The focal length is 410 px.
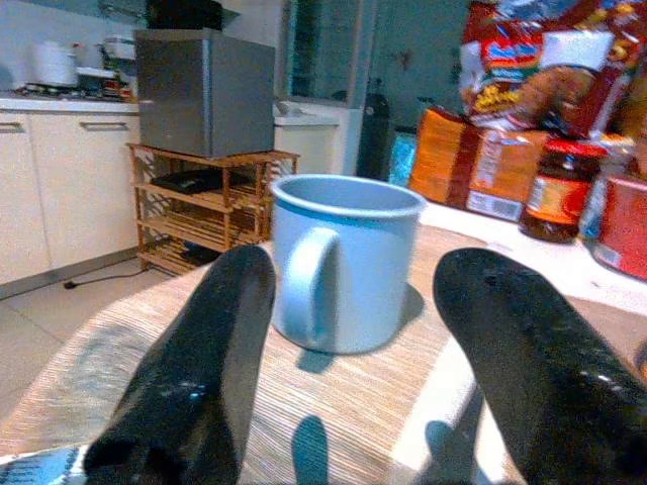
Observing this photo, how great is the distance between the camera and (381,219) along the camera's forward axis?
192 millimetres

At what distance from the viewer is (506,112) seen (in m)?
0.50

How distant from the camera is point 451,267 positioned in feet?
0.31

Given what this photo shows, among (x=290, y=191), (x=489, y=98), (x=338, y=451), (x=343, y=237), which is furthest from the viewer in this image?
(x=489, y=98)

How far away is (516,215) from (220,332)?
51.6cm

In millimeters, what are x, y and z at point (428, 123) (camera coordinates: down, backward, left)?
(-157, -556, -143)

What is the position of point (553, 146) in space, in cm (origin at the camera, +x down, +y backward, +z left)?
(-10.1, -44.2, -25.1)

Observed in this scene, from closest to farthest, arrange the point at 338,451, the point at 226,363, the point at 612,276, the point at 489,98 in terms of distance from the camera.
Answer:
the point at 226,363 → the point at 338,451 → the point at 612,276 → the point at 489,98

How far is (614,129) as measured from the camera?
0.46 m

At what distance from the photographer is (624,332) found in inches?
10.30

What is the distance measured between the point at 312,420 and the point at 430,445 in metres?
0.05

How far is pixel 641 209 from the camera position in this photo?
1.162 ft

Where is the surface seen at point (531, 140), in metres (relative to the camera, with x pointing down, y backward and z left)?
(-0.116, -0.482, -0.247)

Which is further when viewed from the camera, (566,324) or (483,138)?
(483,138)

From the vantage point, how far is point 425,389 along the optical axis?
0.18 metres

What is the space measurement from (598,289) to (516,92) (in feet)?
0.86

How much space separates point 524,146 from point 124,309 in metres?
0.46

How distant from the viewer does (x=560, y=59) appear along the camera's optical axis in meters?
0.45

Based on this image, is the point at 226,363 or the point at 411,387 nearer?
the point at 226,363

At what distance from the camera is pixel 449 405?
17.6 centimetres

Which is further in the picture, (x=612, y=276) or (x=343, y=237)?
(x=612, y=276)

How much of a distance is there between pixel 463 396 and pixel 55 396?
23.2cm

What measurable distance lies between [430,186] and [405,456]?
464mm
